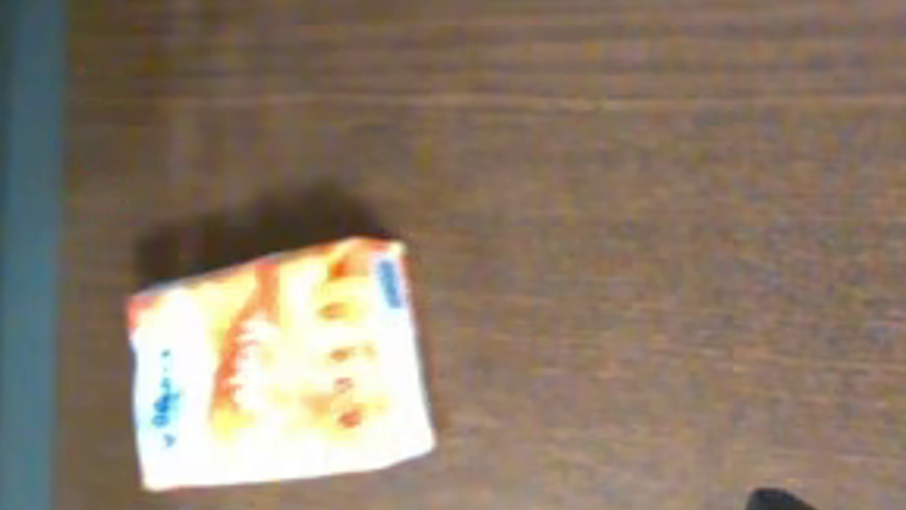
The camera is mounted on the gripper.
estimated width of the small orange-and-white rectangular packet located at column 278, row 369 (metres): 0.054
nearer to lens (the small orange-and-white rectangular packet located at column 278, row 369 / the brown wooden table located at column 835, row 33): brown wooden table
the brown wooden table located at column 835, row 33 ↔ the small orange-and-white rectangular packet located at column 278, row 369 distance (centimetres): 14.4
